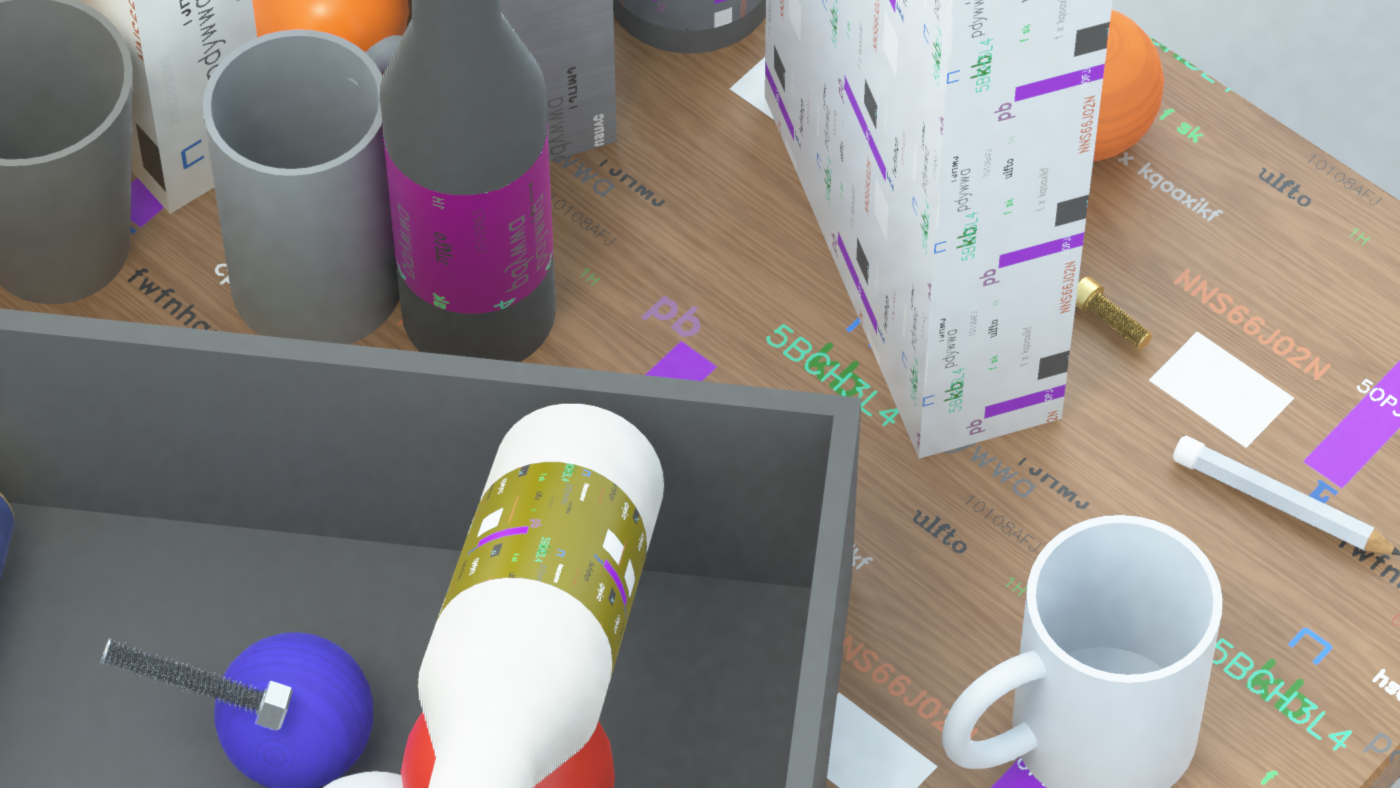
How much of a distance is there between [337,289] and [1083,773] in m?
0.34

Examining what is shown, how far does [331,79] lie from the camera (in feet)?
5.44

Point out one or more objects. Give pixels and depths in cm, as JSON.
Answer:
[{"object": "bolt", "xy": [232, 692], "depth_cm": 153.0}]

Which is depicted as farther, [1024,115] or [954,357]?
[954,357]

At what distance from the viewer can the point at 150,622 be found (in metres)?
1.63

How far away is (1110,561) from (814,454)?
113 millimetres

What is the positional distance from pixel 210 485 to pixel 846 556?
9.63 inches

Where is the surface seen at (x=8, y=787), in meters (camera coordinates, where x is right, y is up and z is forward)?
(-0.249, -0.142, 1.589)

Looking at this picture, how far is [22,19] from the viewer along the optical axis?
166.7cm

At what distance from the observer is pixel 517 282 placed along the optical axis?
65.03 inches

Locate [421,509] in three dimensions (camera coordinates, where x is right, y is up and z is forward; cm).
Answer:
(-10.3, -4.3, 162.3)

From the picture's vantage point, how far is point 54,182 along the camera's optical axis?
163.1 cm

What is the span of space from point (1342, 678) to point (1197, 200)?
221mm

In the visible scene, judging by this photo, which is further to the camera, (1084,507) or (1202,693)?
(1084,507)

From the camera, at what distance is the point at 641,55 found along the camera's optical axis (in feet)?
5.83

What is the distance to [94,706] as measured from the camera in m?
1.61

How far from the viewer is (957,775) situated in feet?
5.23

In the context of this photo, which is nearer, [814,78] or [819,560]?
[819,560]
